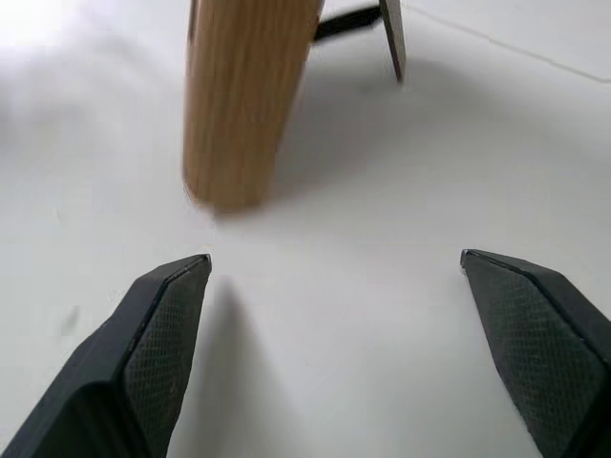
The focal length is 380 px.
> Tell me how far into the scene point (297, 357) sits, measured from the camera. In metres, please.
0.098 metres
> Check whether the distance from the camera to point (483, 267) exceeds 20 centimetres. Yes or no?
no
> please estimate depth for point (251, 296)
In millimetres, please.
112 millimetres
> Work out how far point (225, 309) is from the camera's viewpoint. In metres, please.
0.110 metres
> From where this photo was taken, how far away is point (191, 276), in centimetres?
8.8 centimetres
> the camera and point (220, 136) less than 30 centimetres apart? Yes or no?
yes
